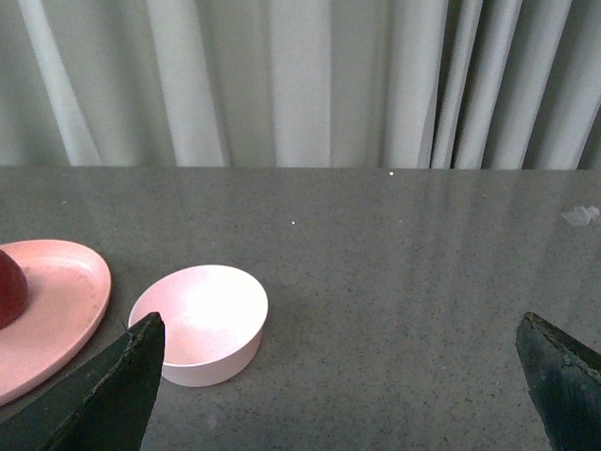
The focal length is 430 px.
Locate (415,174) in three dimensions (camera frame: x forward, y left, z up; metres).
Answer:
(0.708, -0.190, 0.085)

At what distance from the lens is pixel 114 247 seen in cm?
53.7

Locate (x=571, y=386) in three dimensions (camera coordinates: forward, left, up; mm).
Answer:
(81, -53, -31)

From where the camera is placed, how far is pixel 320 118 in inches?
25.51

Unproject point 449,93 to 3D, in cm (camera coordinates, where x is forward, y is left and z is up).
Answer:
(62.4, -21.9, 19.4)

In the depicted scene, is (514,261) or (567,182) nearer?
(514,261)

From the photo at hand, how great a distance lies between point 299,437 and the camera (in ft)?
1.059

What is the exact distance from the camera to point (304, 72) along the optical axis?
61.5cm

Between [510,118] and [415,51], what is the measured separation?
0.616 ft

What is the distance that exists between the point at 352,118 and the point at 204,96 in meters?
0.234

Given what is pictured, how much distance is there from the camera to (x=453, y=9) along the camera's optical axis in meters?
0.570

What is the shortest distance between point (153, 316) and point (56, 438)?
3.6cm

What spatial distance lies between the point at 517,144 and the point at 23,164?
854 millimetres

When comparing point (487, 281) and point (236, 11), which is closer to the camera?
point (487, 281)

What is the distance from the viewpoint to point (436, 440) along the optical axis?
319 mm

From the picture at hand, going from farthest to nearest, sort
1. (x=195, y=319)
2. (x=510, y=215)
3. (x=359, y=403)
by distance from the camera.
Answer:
(x=510, y=215) → (x=195, y=319) → (x=359, y=403)

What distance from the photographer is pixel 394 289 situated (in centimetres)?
46.1

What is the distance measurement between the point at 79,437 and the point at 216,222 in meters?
0.522

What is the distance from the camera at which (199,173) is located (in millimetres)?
720

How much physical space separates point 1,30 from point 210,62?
0.326 m

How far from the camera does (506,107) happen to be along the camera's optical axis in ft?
2.107

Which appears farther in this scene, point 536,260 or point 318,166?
point 318,166

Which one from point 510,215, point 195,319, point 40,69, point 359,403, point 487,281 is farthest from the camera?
point 40,69
